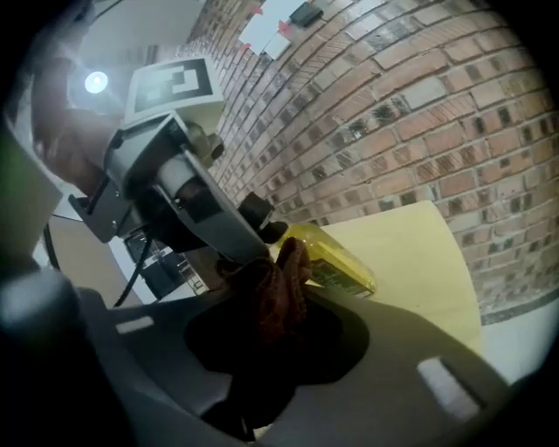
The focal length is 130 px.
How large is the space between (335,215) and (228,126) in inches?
28.08

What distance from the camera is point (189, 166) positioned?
2.64 inches

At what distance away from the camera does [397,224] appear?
25.4 cm

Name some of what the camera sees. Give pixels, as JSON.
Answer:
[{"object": "brown cloth", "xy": [278, 293]}]

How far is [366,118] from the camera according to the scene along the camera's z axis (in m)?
0.27

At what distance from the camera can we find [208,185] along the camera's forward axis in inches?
2.85

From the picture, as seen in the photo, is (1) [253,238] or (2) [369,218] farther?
(2) [369,218]

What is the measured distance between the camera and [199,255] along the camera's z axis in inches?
62.64

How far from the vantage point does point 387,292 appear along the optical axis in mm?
142

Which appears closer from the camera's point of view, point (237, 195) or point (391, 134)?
point (391, 134)

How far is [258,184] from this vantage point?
2.215 ft

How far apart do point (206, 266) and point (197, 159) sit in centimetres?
193.8

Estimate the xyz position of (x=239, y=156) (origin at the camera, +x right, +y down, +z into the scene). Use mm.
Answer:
(-218, -339, 672)

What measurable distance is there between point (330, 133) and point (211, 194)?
421mm

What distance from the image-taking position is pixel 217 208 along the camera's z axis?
7.6cm

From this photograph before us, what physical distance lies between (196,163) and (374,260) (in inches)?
11.57

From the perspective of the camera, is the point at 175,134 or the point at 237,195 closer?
the point at 175,134

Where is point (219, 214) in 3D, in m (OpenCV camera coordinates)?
(-0.037, -0.002, 0.078)
